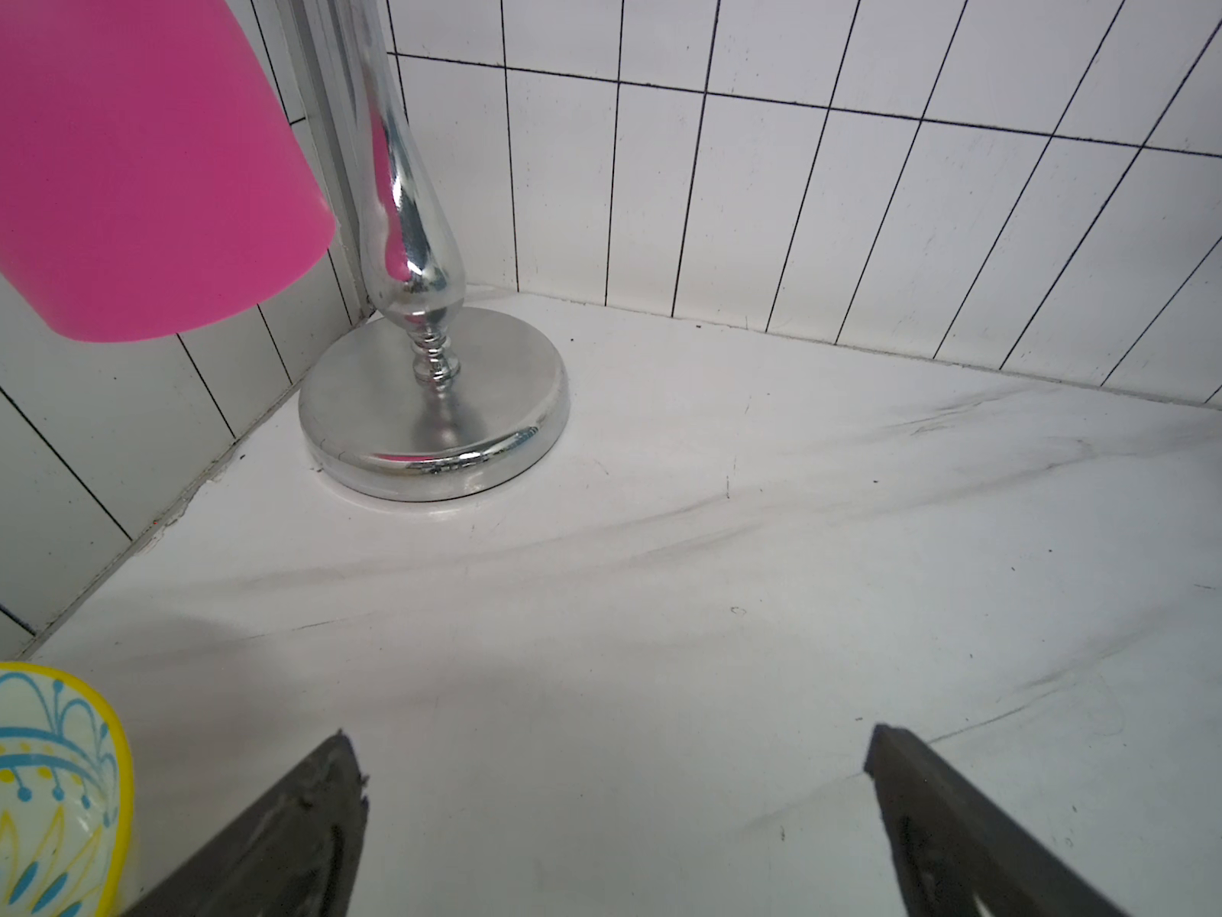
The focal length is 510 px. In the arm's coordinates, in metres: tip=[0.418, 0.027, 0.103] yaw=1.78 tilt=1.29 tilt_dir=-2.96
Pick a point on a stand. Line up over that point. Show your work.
Stand: pixel (435, 413)
Where the gripper would land: (579, 871)
Error right in the image ≈ -0.082 m
Error up in the image ≈ 0.177 m
Image right, in the arm's axes = (cos(yaw), sin(yaw)) = (cos(1.78), sin(1.78)) = (-0.208, 0.978)
Image up, in the arm's axes = (-sin(yaw), cos(yaw)) = (-0.978, -0.208)
Move = error right × image right + error up × image up = -0.082 × (-0.208, 0.978) + 0.177 × (-0.978, -0.208) = (-0.156, -0.117) m
Goal = tip + move = (0.418, 0.027) + (-0.156, -0.117) = (0.262, -0.090) m
Distance to move = √((-0.156)² + (-0.117)²) = 0.195 m
Lined up before the move (within 0.02 m)? 0.195 ≥ 0.02, so no
